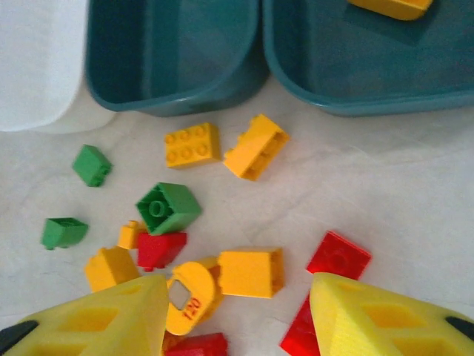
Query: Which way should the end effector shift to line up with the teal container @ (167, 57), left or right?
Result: left
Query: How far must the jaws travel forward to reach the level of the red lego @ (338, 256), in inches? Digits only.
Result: 3.2
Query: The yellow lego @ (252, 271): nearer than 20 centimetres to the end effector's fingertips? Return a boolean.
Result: true
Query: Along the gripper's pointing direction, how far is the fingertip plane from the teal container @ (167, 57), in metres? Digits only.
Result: 0.253
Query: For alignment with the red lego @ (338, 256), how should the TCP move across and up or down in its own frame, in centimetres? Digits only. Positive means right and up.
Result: [+6.7, -5.7]
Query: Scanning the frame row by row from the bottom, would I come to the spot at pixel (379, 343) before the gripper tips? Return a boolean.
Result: true
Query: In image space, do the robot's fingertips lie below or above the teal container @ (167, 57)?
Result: below
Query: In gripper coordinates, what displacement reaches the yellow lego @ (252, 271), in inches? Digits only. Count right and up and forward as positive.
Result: [+0.5, -3.0, +3.5]
